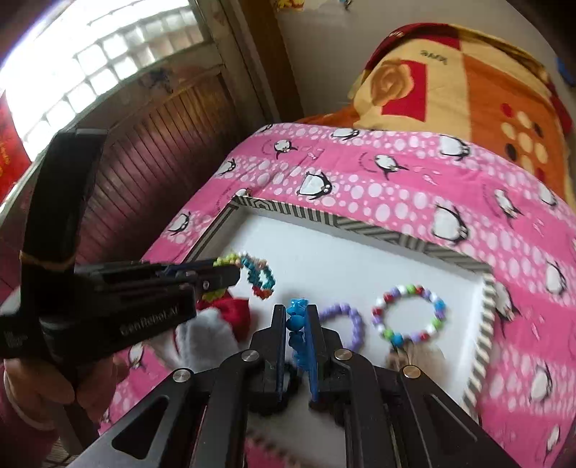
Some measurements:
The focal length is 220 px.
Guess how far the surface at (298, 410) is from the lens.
Approx. 0.164 meters

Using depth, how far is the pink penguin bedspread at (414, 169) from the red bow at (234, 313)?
Approx. 0.296 meters

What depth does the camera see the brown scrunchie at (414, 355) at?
Approx. 0.139 meters

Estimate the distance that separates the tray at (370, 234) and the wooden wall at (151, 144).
Approx. 0.465 meters

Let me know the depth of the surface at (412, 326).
Approx. 0.179 meters

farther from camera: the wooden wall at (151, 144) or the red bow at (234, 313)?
The wooden wall

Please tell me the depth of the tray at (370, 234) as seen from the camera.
Approx. 0.221 meters

